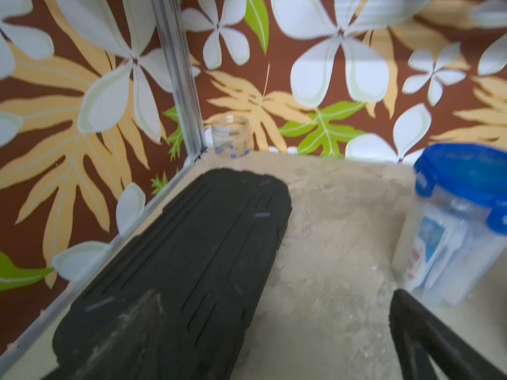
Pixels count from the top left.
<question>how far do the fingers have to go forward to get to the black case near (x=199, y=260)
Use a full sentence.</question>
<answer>The fingertips would draw even with the black case near (x=199, y=260) after a forward move of 95mm.</answer>
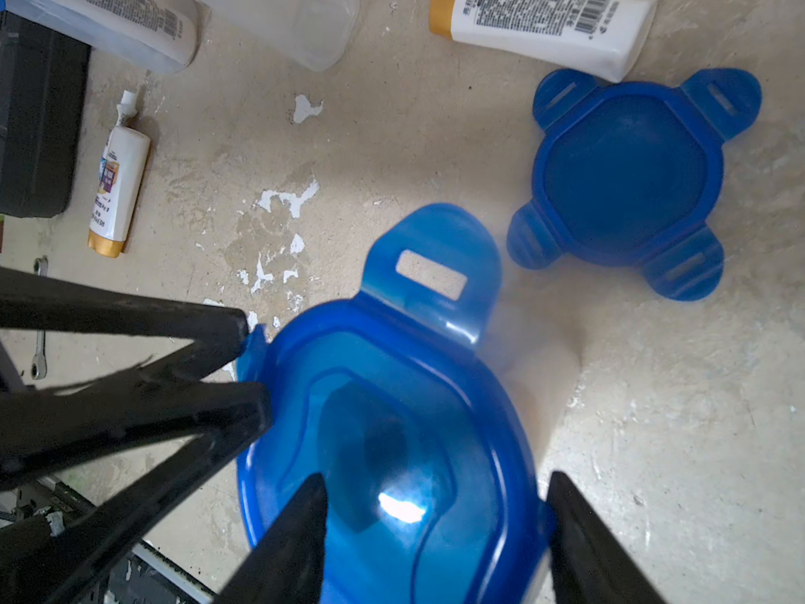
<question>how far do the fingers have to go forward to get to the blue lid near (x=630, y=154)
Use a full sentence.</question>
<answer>The fingertips would draw even with the blue lid near (x=630, y=154) after a forward move of 139mm.</answer>
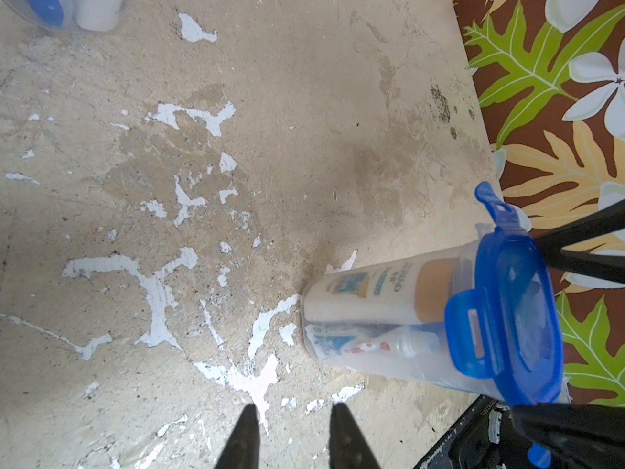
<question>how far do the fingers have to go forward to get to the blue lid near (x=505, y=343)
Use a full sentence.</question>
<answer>The fingertips would draw even with the blue lid near (x=505, y=343) after a forward move of 39mm.</answer>
